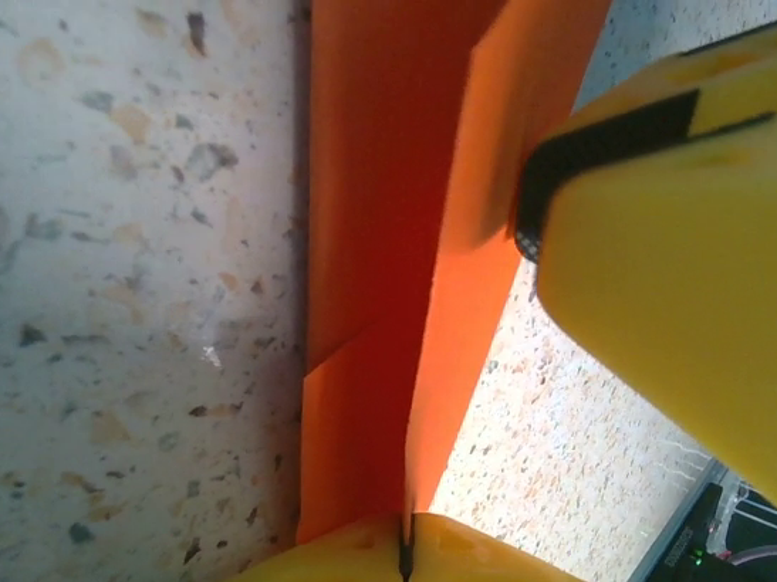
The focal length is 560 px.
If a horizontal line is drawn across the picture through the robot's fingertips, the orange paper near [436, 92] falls above it.
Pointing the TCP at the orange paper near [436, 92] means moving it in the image up.
